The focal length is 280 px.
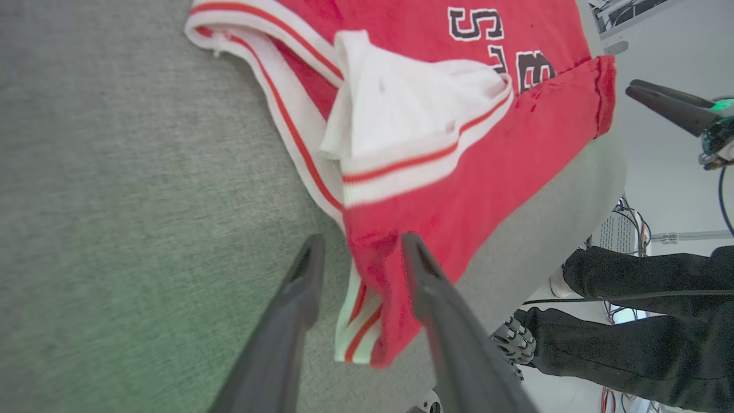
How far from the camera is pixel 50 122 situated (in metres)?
0.088

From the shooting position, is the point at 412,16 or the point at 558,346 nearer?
the point at 412,16

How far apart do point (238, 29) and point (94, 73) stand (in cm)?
5.3

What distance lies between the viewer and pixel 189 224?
10.5 cm

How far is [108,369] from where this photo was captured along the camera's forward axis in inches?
3.59

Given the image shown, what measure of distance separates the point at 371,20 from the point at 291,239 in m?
0.123

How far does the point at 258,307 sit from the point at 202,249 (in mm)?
33

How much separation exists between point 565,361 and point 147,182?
106.9 centimetres

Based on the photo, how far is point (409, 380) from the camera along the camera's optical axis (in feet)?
0.533

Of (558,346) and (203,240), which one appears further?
(558,346)

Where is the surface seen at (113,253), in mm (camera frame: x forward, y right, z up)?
(94, -86, -20)

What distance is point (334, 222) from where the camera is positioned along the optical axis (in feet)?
0.437

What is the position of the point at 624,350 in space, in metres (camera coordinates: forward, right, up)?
(0.703, 0.679, -0.410)

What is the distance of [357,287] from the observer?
0.433ft

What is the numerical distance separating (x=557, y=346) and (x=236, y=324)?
1009 millimetres

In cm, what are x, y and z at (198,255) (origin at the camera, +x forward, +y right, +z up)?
(10.6, -6.3, -2.3)

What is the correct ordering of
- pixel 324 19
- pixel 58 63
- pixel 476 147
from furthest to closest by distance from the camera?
pixel 476 147 > pixel 324 19 > pixel 58 63

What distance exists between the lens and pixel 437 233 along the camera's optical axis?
168mm

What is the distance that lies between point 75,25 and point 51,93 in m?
0.026

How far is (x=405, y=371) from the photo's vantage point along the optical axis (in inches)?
6.30

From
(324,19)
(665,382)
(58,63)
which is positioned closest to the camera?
(58,63)

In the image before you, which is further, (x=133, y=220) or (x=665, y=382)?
(x=665, y=382)

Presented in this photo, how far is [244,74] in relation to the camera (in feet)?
0.389
